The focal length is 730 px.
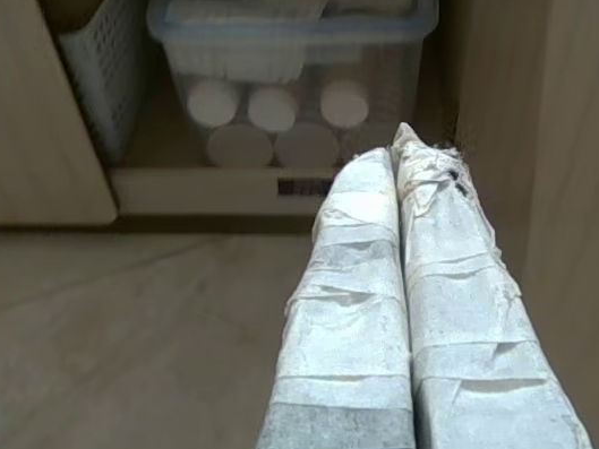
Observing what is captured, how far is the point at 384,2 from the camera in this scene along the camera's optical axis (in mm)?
833

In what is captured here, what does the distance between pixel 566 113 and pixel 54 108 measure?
525mm

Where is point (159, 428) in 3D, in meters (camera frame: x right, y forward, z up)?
(-0.147, 0.782, -0.215)

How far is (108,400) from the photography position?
2.650ft

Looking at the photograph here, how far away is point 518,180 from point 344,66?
0.286 metres

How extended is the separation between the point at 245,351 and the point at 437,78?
0.388 meters

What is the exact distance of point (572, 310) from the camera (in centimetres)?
45.8

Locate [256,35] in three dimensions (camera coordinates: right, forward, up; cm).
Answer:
(-4.3, 72.5, 18.8)

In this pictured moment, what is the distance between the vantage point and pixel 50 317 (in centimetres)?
88.2

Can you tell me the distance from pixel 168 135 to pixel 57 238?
0.655ft

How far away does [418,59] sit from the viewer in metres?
0.758

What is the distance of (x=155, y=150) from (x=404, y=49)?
1.119 feet

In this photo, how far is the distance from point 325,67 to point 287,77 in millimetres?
43

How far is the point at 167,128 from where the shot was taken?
3.035 feet

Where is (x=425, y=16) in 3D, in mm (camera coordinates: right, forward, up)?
(124, 710, 205)

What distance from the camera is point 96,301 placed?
35.14 inches

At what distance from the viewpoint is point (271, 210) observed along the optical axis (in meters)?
0.892

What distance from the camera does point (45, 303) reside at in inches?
35.21
